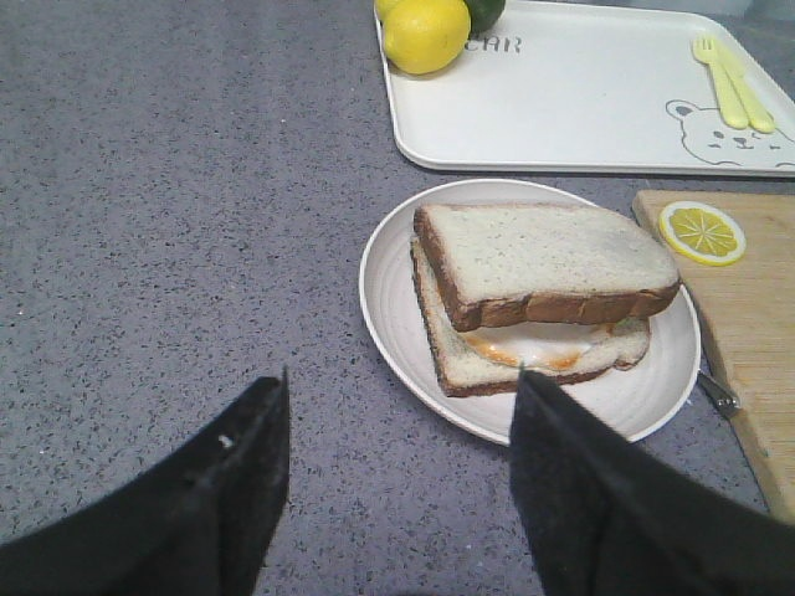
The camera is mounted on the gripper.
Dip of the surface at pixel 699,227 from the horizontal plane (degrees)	3
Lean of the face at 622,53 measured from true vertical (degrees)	89
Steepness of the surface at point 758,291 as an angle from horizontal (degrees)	2
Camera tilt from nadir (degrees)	39
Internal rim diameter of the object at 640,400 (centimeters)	19
